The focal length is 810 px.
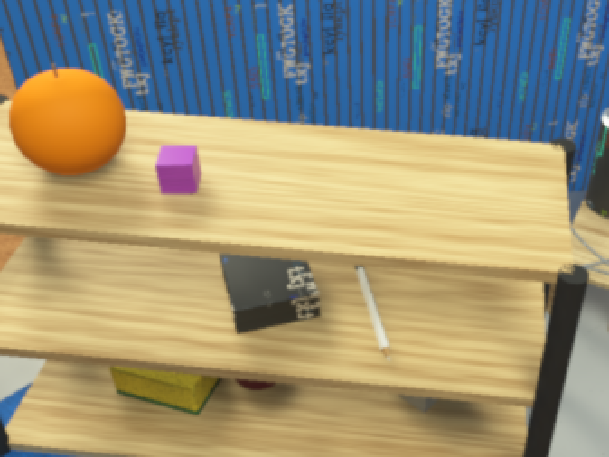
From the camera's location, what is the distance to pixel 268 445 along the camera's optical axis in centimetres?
78.1

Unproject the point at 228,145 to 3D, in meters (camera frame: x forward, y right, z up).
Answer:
(0.685, -0.061, 0.069)

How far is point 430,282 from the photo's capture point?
0.741m

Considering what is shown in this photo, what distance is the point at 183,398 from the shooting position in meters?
0.803

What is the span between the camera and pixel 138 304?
0.743 m

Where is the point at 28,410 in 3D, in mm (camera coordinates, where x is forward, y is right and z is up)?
(836, -268, -179)

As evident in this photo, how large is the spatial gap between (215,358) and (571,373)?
38.8 cm

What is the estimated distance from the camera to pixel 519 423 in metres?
0.776

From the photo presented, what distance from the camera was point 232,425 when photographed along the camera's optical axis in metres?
0.802

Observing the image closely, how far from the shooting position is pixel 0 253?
6.664 feet

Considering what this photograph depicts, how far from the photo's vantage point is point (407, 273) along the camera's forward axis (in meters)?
0.752

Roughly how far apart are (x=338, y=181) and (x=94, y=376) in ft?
1.246

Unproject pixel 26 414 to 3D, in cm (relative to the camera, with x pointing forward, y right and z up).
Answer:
(83.2, -26.8, -18.2)

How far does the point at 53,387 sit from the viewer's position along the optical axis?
85.7 cm
